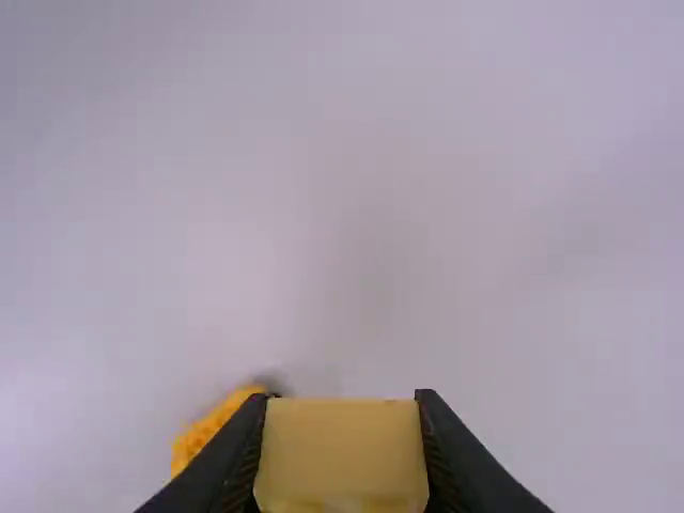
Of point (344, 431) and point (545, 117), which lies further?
point (545, 117)

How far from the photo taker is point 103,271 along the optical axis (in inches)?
8.40

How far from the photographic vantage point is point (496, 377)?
0.216m

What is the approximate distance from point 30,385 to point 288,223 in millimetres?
160

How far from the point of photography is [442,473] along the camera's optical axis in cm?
6.8

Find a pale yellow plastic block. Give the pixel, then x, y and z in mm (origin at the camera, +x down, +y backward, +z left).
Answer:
(342,454), at (37, -81, 0)

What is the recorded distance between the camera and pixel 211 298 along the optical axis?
0.702 feet

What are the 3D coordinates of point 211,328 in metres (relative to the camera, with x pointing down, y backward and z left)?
(0.034, -0.215, 0.068)

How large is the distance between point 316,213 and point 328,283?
0.118 feet

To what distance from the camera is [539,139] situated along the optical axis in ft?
0.685

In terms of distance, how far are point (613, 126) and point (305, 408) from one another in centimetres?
21.2

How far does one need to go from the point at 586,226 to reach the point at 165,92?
222mm

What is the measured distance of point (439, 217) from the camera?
0.211m

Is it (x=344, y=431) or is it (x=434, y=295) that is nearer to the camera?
(x=344, y=431)

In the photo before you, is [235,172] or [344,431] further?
[235,172]

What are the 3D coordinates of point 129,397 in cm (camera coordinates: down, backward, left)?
(7.1, -21.7, 11.2)

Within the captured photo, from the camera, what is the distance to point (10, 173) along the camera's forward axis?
0.210 m

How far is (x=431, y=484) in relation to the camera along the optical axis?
7.7 centimetres
